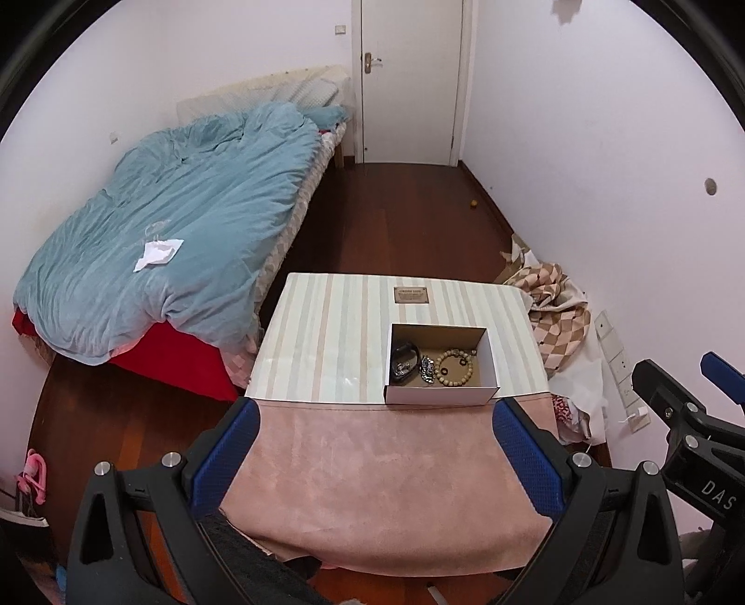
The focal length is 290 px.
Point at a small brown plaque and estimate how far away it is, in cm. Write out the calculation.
Position in the image: (411, 294)
Edge pixels: (394, 295), (427, 295)
Apparent span = 427 - 394 = 33 px
Actual span ~ 7.6 cm
Distance from the camera = focal length * actual span / apparent span = 290 * 7.6 / 33 = 66.8 cm
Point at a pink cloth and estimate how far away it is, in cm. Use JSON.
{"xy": [382, 474], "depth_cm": 38.9}
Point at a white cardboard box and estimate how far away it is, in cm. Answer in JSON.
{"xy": [443, 395], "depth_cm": 43.0}
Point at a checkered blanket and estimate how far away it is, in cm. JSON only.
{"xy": [553, 317], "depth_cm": 88.6}
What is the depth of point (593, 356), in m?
0.796
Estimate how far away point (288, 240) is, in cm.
82.2
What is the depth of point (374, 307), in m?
0.607
